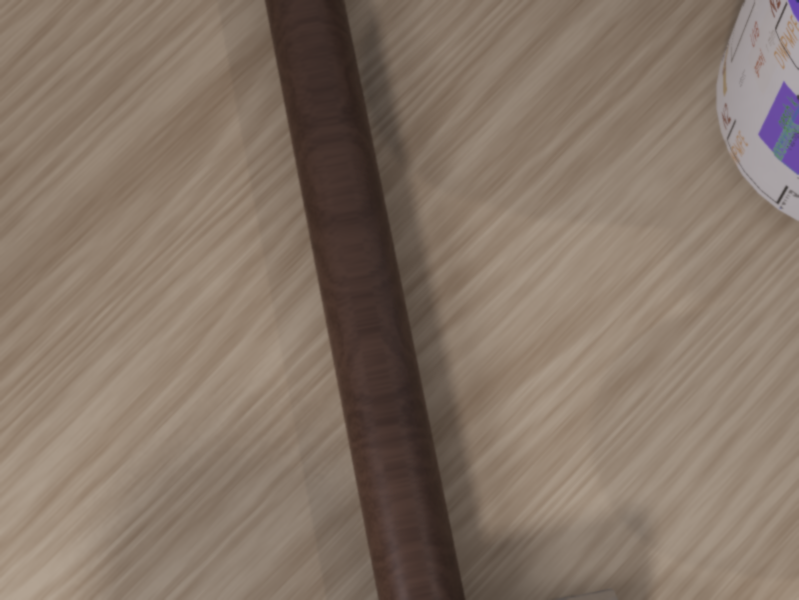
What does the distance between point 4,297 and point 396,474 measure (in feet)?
0.461

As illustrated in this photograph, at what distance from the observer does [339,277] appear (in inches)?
21.49

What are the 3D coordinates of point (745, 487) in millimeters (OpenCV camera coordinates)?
(105, 57, 551)

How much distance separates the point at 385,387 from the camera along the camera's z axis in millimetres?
535

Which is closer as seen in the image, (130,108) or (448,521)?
(448,521)

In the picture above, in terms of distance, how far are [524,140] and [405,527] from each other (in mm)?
135

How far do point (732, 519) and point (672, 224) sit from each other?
94 mm

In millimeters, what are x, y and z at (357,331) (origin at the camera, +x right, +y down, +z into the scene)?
(-13, 9, 540)

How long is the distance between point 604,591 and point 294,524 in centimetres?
9.6

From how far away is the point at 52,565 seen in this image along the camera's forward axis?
55.0 cm

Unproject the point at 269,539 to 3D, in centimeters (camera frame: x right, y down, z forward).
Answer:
(-3.9, 7.2, 55.1)

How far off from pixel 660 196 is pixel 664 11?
0.207 feet

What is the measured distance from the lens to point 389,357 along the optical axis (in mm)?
538

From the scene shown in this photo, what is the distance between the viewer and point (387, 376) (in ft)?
1.759

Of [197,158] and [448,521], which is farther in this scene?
[197,158]

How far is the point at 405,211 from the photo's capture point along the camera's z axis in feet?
1.888

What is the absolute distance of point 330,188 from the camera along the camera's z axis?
0.552 meters

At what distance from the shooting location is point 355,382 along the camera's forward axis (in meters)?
0.538

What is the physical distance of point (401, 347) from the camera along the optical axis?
54.2 cm

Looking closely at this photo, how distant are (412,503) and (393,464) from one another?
0.042ft
